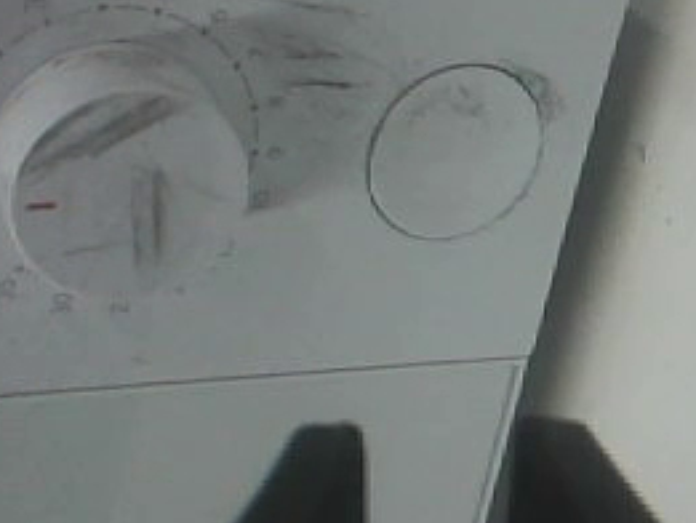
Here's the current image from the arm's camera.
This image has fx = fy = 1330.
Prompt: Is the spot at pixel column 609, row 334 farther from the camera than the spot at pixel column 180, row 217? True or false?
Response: true

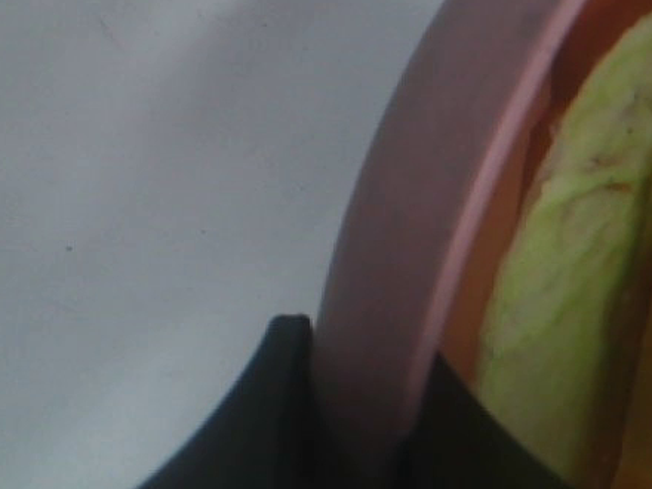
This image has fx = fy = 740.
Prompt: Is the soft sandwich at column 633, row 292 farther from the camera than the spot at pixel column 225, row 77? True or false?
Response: false

